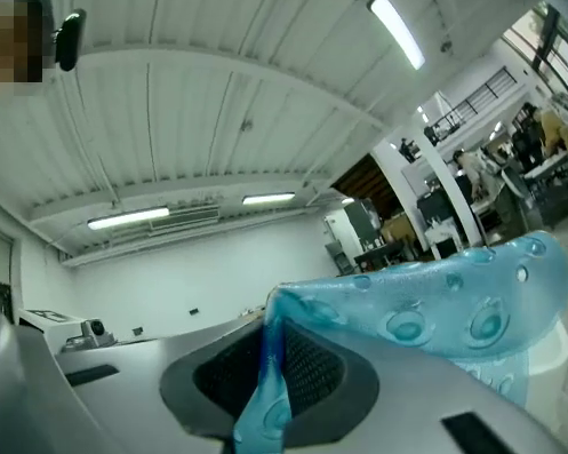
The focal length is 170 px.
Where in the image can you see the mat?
[448,308]

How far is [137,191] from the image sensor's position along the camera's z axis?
1.767 m

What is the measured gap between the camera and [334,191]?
4.906 m

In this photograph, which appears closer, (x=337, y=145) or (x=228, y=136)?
(x=228, y=136)

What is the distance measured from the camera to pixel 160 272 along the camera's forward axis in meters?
2.904

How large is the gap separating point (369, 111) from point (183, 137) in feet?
9.105

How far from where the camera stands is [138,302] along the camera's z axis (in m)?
2.481

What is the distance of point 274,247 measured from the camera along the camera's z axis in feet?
14.193

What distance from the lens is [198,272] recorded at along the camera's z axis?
326.4cm

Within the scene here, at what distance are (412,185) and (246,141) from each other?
374.9cm

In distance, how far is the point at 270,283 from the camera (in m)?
3.889

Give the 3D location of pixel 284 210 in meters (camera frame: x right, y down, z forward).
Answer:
(0.001, -0.427, 4.555)

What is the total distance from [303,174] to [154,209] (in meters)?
2.717

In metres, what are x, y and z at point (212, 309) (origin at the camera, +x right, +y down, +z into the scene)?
(-1.444, 1.657, 3.083)

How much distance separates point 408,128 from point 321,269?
386.3 centimetres

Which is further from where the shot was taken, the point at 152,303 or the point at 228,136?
the point at 152,303

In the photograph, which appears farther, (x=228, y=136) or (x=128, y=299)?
(x=128, y=299)

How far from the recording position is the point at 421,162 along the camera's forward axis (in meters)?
5.735
